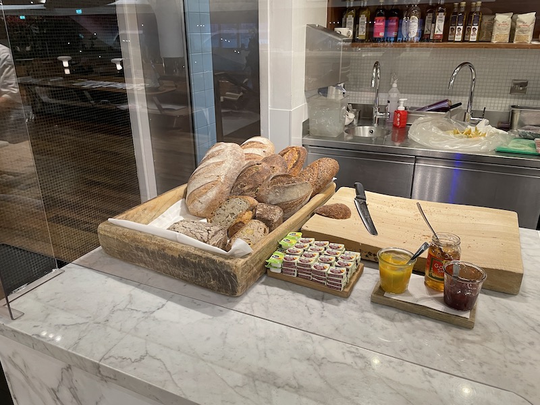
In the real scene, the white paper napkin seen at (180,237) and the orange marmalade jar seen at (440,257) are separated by 0.57 m, point to point.
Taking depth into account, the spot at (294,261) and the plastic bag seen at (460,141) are 1.54 m apart.
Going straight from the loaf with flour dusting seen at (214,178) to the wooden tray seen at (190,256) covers 0.35 m.
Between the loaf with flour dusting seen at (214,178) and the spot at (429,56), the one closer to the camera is the loaf with flour dusting seen at (214,178).
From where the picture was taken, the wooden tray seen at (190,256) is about 1.31 m away.
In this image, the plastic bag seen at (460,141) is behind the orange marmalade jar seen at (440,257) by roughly 1.33 m.
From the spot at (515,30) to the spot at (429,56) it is 0.47 m.
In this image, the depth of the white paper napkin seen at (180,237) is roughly 1.34 m.
